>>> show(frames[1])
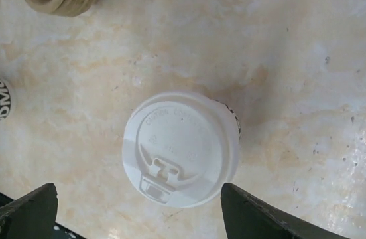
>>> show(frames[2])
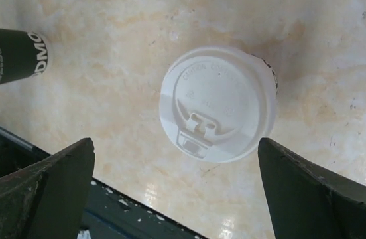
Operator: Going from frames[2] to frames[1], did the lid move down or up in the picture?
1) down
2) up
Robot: 1)
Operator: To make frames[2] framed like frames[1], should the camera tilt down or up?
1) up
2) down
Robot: 1)
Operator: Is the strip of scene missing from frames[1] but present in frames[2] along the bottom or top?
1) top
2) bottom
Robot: 2)
